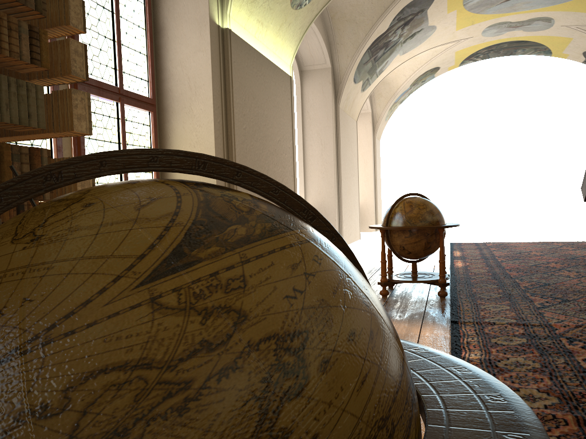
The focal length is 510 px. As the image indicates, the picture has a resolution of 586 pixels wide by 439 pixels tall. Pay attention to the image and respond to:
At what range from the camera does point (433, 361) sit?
3.61 feet

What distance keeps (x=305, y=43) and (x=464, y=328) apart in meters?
10.8

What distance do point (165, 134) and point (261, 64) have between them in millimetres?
2438

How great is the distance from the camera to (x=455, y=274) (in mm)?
8755

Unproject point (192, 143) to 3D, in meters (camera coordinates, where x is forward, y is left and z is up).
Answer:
(7.33, 1.45, 1.24)

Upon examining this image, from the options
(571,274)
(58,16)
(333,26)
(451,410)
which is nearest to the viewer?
(451,410)

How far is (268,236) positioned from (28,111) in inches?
106

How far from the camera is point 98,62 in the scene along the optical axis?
6.20m

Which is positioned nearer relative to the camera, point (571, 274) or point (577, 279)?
point (577, 279)

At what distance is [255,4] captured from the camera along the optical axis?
26.9 ft

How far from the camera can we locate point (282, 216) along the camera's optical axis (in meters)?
0.82

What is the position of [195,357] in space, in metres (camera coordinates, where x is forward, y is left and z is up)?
(0.56, 0.11, -0.14)

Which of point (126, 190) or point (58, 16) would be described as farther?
point (58, 16)

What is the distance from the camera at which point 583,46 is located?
1951 cm

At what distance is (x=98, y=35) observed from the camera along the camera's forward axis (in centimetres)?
620

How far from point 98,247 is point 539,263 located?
10.5 meters

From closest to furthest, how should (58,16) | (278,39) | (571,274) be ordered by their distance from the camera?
(58,16) → (571,274) → (278,39)

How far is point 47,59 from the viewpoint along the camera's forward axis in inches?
116

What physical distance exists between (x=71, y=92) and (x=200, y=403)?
3.05 m

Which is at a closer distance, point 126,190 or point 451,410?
point 126,190

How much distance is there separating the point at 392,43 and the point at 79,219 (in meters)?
16.5

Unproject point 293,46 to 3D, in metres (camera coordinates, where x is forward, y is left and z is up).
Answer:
(10.27, -0.01, 3.72)

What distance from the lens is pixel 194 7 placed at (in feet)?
23.6
